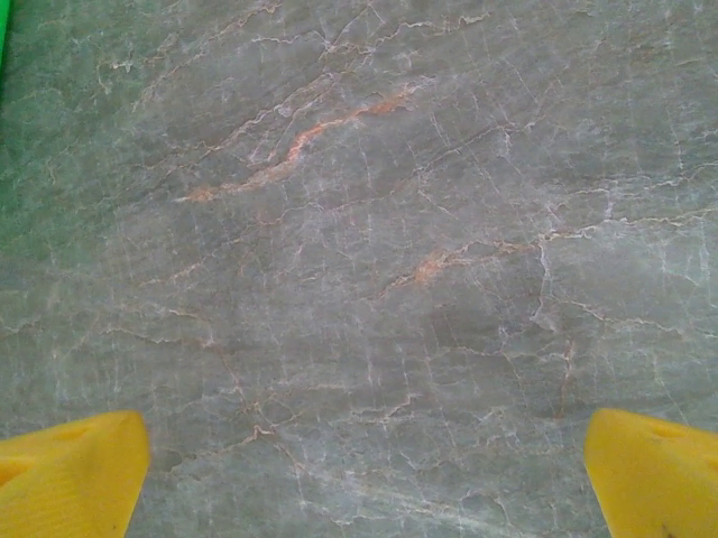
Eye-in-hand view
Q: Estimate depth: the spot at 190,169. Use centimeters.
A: 30.5 cm.
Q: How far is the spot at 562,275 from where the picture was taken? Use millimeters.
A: Maybe 223 mm.
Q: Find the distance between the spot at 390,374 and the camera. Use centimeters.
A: Its depth is about 25.3 cm.
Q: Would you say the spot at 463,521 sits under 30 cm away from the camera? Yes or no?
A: yes
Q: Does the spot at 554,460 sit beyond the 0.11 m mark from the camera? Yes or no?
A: yes
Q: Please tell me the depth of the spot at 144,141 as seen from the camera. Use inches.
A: It's 12.6 in away.
